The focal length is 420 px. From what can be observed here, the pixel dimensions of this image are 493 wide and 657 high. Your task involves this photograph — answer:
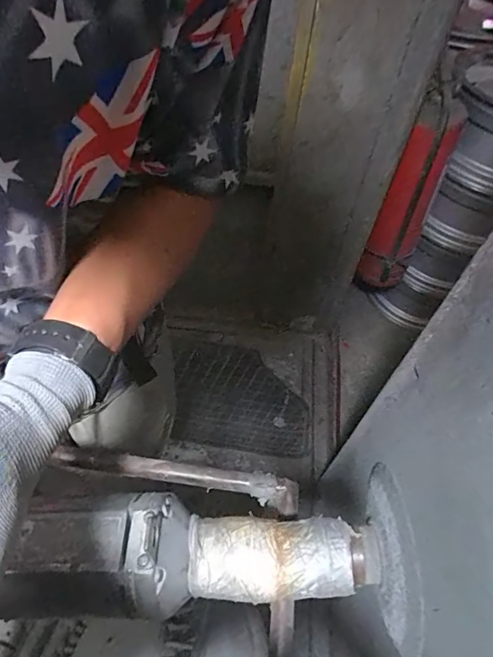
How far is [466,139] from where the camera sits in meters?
1.047

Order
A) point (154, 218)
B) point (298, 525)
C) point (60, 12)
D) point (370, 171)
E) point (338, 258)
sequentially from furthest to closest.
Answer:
point (338, 258), point (370, 171), point (298, 525), point (154, 218), point (60, 12)

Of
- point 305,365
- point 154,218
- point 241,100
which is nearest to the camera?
point 241,100

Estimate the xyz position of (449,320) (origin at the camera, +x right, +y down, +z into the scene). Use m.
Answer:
(0.254, -0.010, 0.527)

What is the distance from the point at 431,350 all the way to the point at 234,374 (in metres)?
0.801

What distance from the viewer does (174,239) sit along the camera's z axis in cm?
29.6

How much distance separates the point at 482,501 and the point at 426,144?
76.8 cm

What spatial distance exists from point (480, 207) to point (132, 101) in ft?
3.684

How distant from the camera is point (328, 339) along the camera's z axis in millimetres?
1381

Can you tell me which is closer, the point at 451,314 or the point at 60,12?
the point at 60,12

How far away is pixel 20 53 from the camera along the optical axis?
160 mm

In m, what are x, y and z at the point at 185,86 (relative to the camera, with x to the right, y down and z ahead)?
(-0.031, -0.125, 0.217)

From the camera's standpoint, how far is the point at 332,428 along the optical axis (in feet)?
3.999

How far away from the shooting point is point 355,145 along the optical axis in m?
0.899

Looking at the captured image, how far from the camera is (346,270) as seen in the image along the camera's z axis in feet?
3.826

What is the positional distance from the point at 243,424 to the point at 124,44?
1118 mm

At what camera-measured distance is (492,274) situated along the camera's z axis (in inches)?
17.72

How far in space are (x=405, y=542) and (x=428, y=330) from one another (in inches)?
13.47

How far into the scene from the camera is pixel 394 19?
709 millimetres

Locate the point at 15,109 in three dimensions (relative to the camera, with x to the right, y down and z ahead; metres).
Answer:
(-0.097, -0.091, 0.175)

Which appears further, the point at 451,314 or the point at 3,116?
the point at 451,314

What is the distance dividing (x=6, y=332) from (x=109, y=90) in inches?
7.16

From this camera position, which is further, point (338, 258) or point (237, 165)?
point (338, 258)
